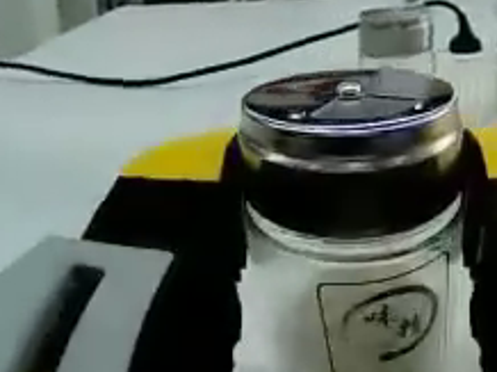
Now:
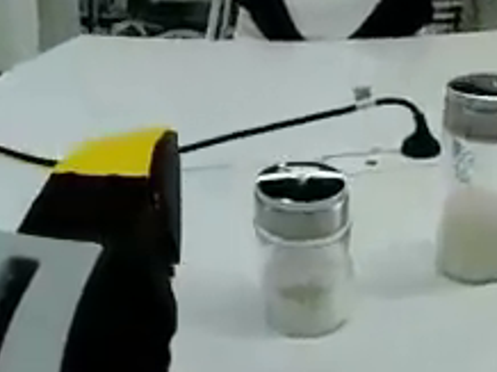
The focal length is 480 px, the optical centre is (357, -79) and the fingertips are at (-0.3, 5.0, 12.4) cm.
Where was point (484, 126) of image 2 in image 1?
out of view
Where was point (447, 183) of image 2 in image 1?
[496, 51]
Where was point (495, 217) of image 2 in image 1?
out of view
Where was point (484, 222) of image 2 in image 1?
out of view
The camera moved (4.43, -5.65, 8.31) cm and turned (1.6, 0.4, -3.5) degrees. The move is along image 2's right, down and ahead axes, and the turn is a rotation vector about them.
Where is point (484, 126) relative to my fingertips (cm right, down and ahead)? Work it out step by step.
Same point in image 1: out of view, so can't triangulate
Estimated depth ≈ 22.1 cm
Right of the camera ≈ 6.4 cm
Down from the camera ≈ 10.3 cm
Offset = (right, down, depth) − fingertips = (6.4, 10.3, 22.1) − (-0.3, 5.0, 12.4) = (6.7, 5.3, 9.7) cm
Would the fingertips close on that exact spot? no
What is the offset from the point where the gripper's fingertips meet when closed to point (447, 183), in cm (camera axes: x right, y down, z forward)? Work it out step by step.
Same point in image 1: (496, 51)
Lens distortion: too large to triangulate
Estimated depth ≈ 23.3 cm
Right of the camera ≈ 5.0 cm
Down from the camera ≈ 14.4 cm
Offset = (right, down, depth) − fingertips = (5.0, 14.4, 23.3) − (-0.3, 5.0, 12.4) = (5.3, 9.4, 10.9) cm
Would the fingertips close on that exact spot? no
